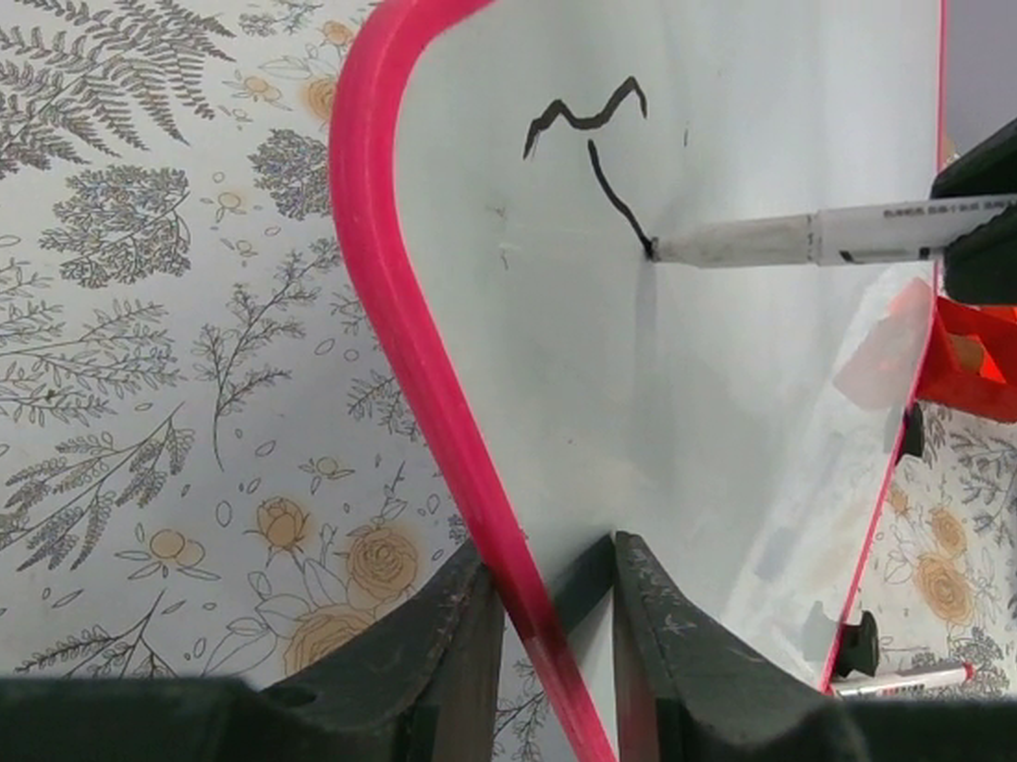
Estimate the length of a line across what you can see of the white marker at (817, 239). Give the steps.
True size ~ 5.6 cm
Edge pixels: (651, 254), (981, 225)
Apparent size = sqrt((981 - 651)**2 + (254 - 225)**2) = 331 px
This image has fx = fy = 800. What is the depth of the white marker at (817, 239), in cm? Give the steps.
Distance from the camera = focal length * true size / apparent size = 800 * 5.6 / 331 = 13.5 cm
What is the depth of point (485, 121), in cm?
10.3
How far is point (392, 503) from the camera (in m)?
0.31
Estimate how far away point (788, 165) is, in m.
0.21
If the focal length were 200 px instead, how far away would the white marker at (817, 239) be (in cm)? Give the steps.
Distance from the camera = focal length * true size / apparent size = 200 * 5.6 / 331 = 3.4 cm
